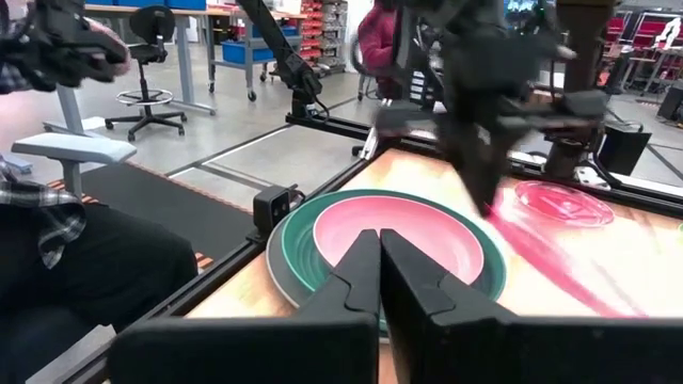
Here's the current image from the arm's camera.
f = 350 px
<question>So how far is the surface at <279, 361> from the seated person at <53, 235>?</question>
<answer>Somewhere around 77.0 cm.</answer>
<question>Estimate how far the surface at <177, 216> lies from the surface at <317, 354> in the physical scene.</question>
<answer>Approximately 232.8 cm.</answer>
<question>Depth comparison between the surface at <310, 222> and the seated person at <53, 235>: which is farther?</question>
<answer>The seated person at <53, 235>.</answer>
<question>Please report the distance between the lens and the surface at <50, 114>.</question>
<answer>I'd say 328.5 cm.</answer>
<question>Is the surface at <279, 361> in front of the surface at <177, 216>, as seen from the camera? Return a boolean.</question>
<answer>true</answer>
<question>quick q: the surface at <317, 354> farther from cam than the surface at <464, 234>? Return a boolean.</question>
<answer>false</answer>
<question>What is the Euclidean distance between the surface at <464, 234> and the surface at <50, 114>?</question>
<answer>approx 416.5 cm</answer>
<question>Less than 100 cm between the lens and the surface at <587, 287>? Return a boolean.</question>
<answer>true</answer>
